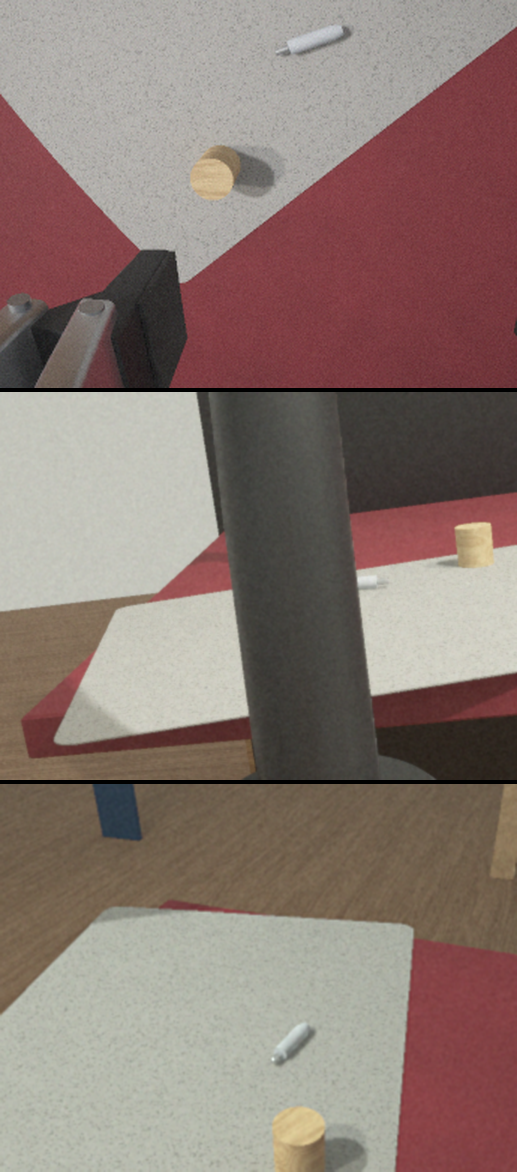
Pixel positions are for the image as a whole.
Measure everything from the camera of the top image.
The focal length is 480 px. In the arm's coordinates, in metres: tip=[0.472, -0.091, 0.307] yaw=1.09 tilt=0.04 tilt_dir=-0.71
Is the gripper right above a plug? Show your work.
Plug: at (310, 39)
Spot straight below the gripper: (328, 97)
Error right in the picture: about -0.013 m
Error up in the picture: about 0.044 m
Picture right, in the arm's axes = (cos(yaw), sin(yaw)) = (cos(1.09), sin(1.09)) = (0.462, 0.887)
Picture up, in the arm's axes = (-sin(yaw), cos(yaw)) = (-0.887, 0.462)
Move = error right * picture right + error up * picture up = -0.013 * (0.462, 0.887) + 0.044 * (-0.887, 0.462) = (-0.045, 0.009) m
Target = tip + move = (0.472, -0.091) + (-0.045, 0.009) = (0.427, -0.082) m
Distance to move = sqrt((-0.045)^2 + 0.009^2) = 0.046 m
Lined up (within 0.02 m)? 0.046 >= 0.02, so no
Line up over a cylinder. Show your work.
Cylinder: at (215, 172)
Spot straight below the gripper: (328, 97)
Error right in the picture: about -0.081 m
Error up in the picture: about -0.047 m
Picture right, in the arm's axes = (cos(yaw), sin(yaw)) = (cos(1.09), sin(1.09)) = (0.462, 0.887)
Picture up, in the arm's axes = (-sin(yaw), cos(yaw)) = (-0.887, 0.462)
Move = error right * picture right + error up * picture up = -0.081 * (0.462, 0.887) + (-0.047) * (-0.887, 0.462) = (0.004, -0.094) m
Target = tip + move = (0.472, -0.091) + (0.004, -0.094) = (0.476, -0.185) m
Distance to move = sqrt(0.004^2 + (-0.094)^2) = 0.094 m
Lined up before moving (within 0.02 m)? 0.094 >= 0.02, so no
